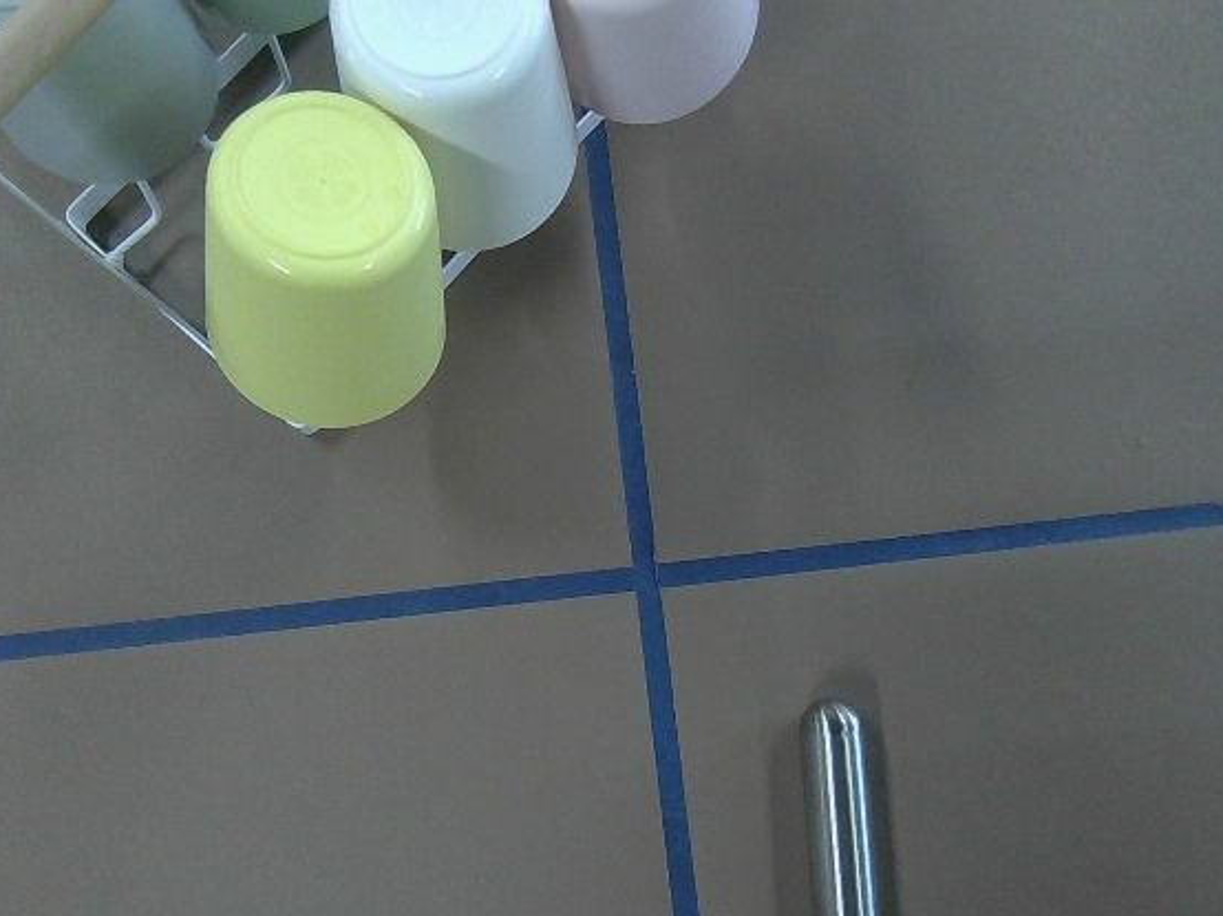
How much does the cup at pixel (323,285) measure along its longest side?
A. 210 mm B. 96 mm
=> B.
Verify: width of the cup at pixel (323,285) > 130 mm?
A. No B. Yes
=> A.
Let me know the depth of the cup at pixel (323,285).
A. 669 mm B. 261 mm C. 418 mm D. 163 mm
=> B.
